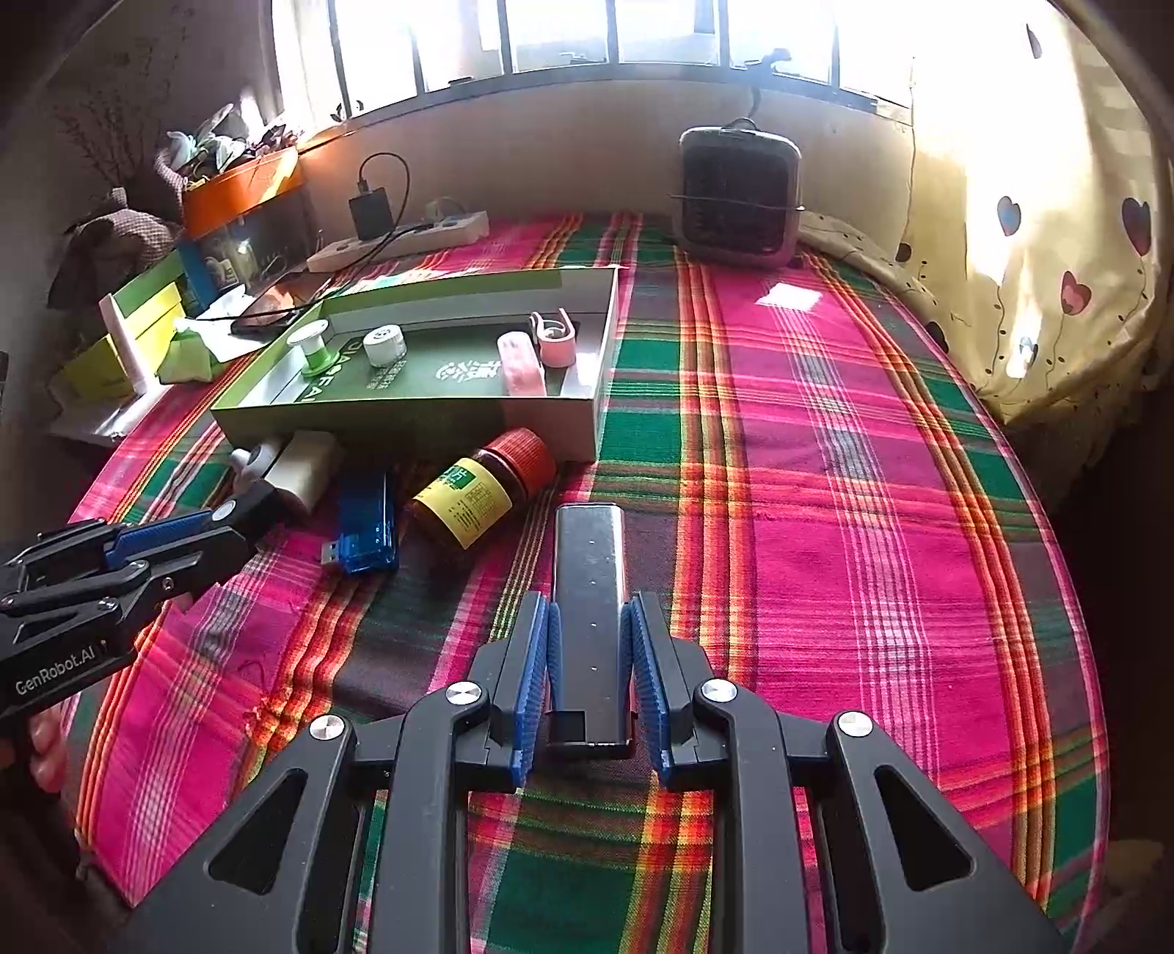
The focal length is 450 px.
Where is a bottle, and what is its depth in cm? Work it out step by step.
Location: (486, 485)
Endpoints: (461, 458), (505, 516)
Apparent span = sqrt((505 - 461)^2 + (516 - 458)^2) = 73 px
Actual span: about 2.7 cm
Distance from the camera = focal length * actual span / apparent span = 450 * 2.7 / 73 = 16.6 cm
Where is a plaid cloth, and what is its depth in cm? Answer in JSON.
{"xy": [829, 511], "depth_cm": 17.3}
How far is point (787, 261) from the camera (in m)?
0.35
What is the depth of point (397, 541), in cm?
18.0
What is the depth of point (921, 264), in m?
0.40
